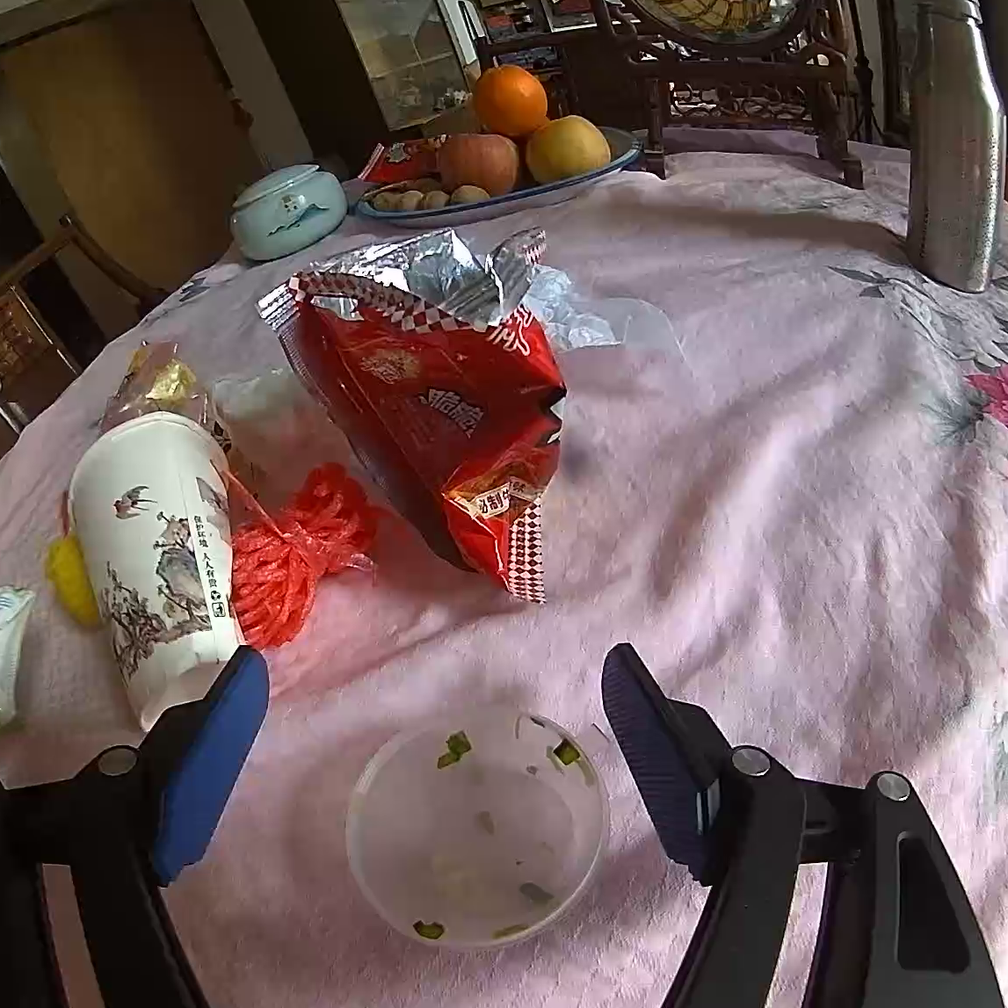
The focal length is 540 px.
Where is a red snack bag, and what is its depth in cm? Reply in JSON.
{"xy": [476, 356], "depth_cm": 11.7}
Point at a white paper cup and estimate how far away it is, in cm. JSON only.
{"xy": [149, 487], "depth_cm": 15.2}
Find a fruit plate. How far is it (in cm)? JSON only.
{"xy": [622, 146], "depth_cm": 43.1}
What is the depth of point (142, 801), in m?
0.063
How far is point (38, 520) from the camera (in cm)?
31.6
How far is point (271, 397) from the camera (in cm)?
20.3
